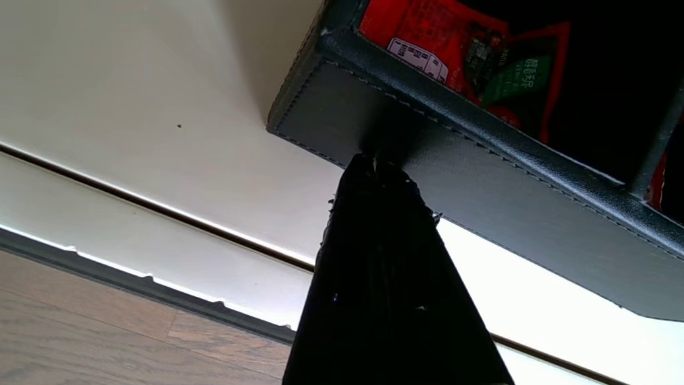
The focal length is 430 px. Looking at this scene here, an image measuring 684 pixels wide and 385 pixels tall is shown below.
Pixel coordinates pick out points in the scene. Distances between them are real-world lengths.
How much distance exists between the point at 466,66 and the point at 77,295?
1.618 feet

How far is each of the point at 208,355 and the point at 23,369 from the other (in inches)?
7.47

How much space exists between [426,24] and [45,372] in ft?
1.723

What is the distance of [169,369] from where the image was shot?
1.619 ft

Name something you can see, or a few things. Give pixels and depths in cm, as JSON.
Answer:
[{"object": "red packet", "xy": [461, 53], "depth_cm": 15.5}]

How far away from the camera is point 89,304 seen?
1.563 ft

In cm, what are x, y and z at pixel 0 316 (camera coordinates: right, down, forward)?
(-36.4, 13.2, 44.7)

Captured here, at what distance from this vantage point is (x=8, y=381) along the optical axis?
1.446 feet

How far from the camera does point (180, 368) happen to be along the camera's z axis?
497 mm

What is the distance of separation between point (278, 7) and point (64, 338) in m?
0.484

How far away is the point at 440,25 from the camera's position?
0.153 metres

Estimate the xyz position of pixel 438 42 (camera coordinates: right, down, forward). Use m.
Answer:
(0.034, -0.053, 0.153)

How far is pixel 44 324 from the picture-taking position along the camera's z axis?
0.459 m

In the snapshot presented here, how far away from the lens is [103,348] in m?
0.474

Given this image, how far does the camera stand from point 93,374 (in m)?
0.467
